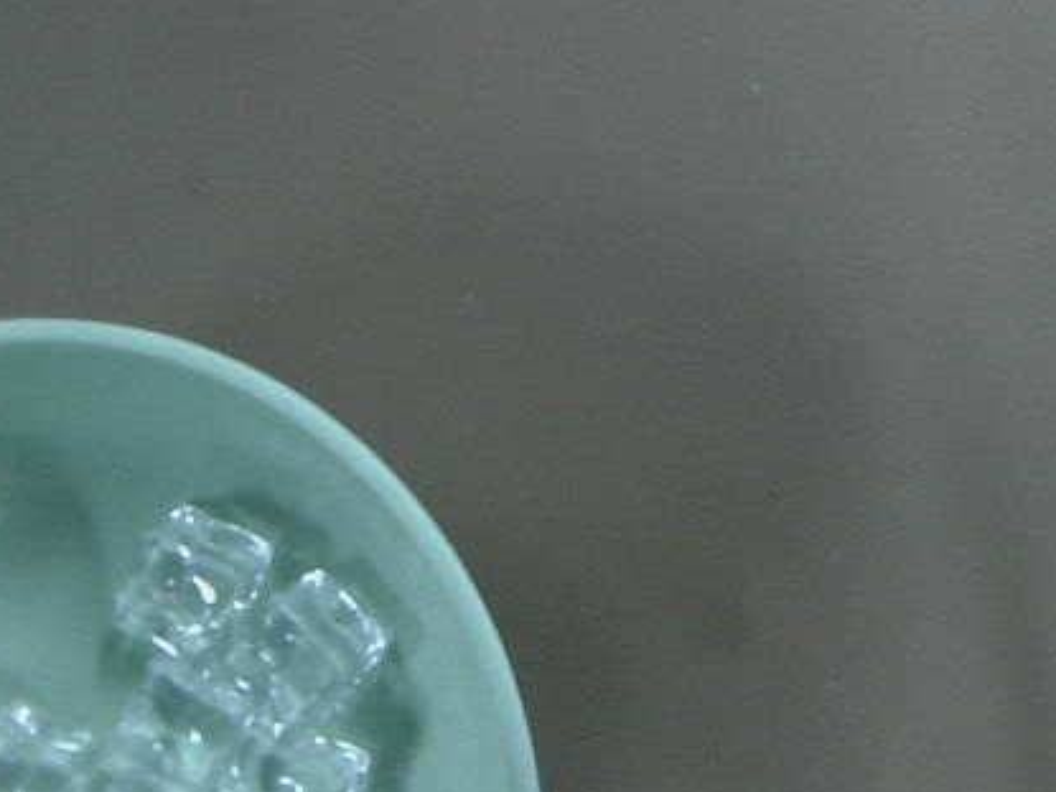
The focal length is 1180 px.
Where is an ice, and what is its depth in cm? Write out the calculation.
Position in the image: (202, 566)
Endpoints: (164, 653), (220, 519)
Span in pixels = sqrt((220 - 164)**2 + (653 - 519)**2) = 145 px
Real span ~ 2.4 cm
Distance = focal length * real span / span in pixels = 1180 * 2.4 / 145 = 19.5 cm
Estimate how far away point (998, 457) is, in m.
0.20
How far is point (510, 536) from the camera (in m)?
0.20
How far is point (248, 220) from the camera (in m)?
0.21
